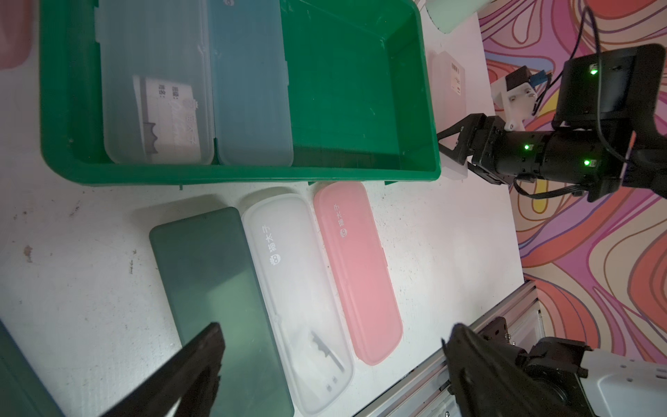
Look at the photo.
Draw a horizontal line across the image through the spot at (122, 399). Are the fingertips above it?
Yes.
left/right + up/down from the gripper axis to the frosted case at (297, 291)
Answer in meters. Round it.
Move the gripper 0.04 meters to the left and 0.10 meters down.
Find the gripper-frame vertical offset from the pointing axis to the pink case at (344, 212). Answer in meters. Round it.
The up/down offset of the pink case at (344, 212) from the tool axis, in gripper coordinates, is 0.05 meters down.
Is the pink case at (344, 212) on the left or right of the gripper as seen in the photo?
Easy: right.
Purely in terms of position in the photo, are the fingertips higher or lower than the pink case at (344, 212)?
In the photo, the fingertips appear lower than the pink case at (344, 212).
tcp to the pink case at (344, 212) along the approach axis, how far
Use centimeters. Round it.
19 centimeters along the approach axis.
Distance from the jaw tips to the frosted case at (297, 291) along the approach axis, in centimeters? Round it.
Roughly 12 centimeters.
